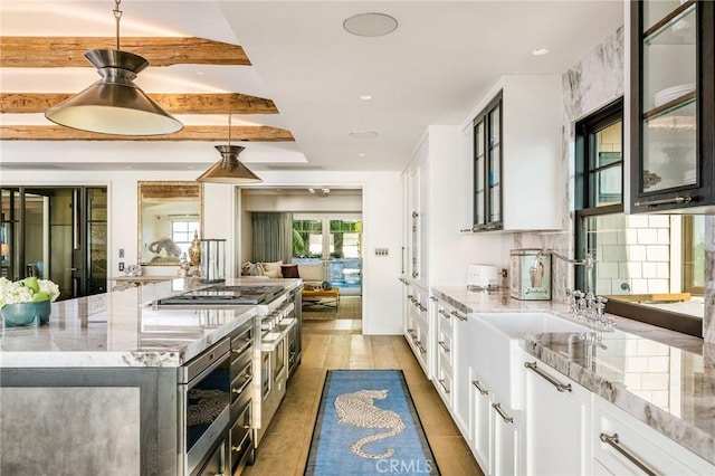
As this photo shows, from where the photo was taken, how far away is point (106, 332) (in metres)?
1.85

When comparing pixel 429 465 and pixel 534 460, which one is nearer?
pixel 534 460

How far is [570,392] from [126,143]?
237 inches

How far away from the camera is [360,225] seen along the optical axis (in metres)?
11.9

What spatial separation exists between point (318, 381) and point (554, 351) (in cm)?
311

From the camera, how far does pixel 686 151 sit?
1364 millimetres

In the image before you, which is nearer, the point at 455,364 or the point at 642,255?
the point at 642,255

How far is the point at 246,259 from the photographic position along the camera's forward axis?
1141 centimetres

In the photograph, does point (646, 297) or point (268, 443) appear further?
point (268, 443)

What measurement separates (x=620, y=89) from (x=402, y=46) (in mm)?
1115

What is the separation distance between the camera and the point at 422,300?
4.47 metres

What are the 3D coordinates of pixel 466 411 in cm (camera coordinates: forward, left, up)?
(287, -67, -107)

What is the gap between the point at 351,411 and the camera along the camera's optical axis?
3.54m

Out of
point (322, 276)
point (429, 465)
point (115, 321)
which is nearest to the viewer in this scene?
point (115, 321)

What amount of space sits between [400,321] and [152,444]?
537 cm

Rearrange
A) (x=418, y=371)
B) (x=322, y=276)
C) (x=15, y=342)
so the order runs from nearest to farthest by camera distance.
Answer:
(x=15, y=342) → (x=418, y=371) → (x=322, y=276)

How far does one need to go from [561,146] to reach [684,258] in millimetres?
1082

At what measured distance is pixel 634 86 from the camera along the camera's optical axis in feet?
5.19

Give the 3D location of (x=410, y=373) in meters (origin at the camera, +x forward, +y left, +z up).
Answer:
(4.61, -0.52, -1.34)

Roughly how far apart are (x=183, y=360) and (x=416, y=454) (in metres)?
1.80

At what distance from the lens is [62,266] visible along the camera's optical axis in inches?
274

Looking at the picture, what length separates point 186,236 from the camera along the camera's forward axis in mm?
6805

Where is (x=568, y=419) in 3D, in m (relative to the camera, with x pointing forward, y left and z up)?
(1.45, -0.65, -0.56)
